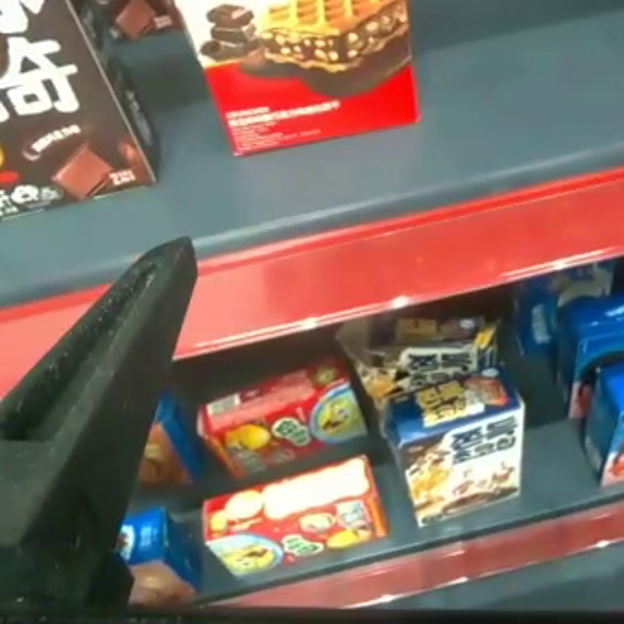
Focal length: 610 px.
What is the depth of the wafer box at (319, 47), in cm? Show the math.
Physical size ≈ 9.5 cm
Opposite edges: (198, 57), (409, 40)
Apparent size = sqrt((409 - 198)^2 + (57 - 40)^2) = 212 px
Distance from the camera = focal length * physical size / apparent size = 610 * 9.5 / 212 = 27.3 cm
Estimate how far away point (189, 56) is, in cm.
40.1
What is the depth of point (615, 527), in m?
0.59
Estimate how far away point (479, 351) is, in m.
0.54
